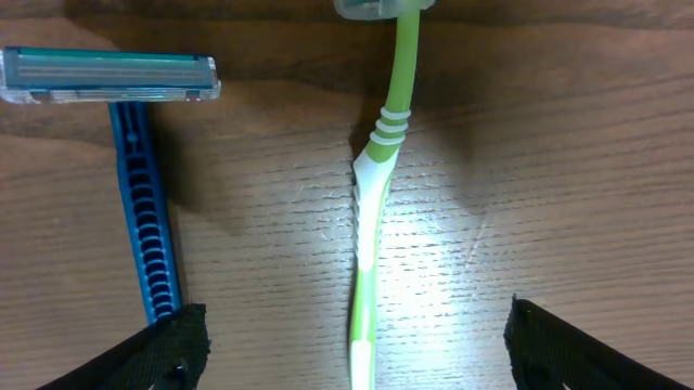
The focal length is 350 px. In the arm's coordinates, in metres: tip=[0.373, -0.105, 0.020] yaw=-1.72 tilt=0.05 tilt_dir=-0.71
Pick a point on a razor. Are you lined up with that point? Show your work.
Razor: at (138, 195)
Going straight down, the gripper lands at: (344, 258)
Error right in the picture: about -0.061 m
Error up in the picture: about 0.027 m
Picture right, in the arm's axes = (cos(yaw), sin(yaw)) = (cos(-1.72), sin(-1.72)) = (-0.149, -0.989)
Picture up, in the arm's axes = (-sin(yaw), cos(yaw)) = (0.989, -0.149)
Move = error right * picture right + error up * picture up = -0.061 * (-0.149, -0.989) + 0.027 * (0.989, -0.149) = (0.036, 0.056) m
Goal = tip + move = (0.373, -0.105) + (0.036, 0.056) = (0.409, -0.049) m
Distance to move = sqrt(0.036^2 + 0.056^2) = 0.067 m
Lined up (within 0.02 m)? 0.067 >= 0.02, so no
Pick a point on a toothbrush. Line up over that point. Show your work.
Toothbrush: at (369, 234)
Going straight down, the gripper lands at: (344, 258)
Error right in the picture: about 0.007 m
Error up in the picture: about 0.013 m
Picture right, in the arm's axes = (cos(yaw), sin(yaw)) = (cos(-1.72), sin(-1.72)) = (-0.149, -0.989)
Picture up, in the arm's axes = (-sin(yaw), cos(yaw)) = (0.989, -0.149)
Move = error right * picture right + error up * picture up = 0.007 * (-0.149, -0.989) + 0.013 * (0.989, -0.149) = (0.012, -0.009) m
Goal = tip + move = (0.373, -0.105) + (0.012, -0.009) = (0.385, -0.114) m
Distance to move = sqrt(0.012^2 + (-0.009)^2) = 0.015 m
Lined up already (within 0.02 m)? 0.015 < 0.02, so yes
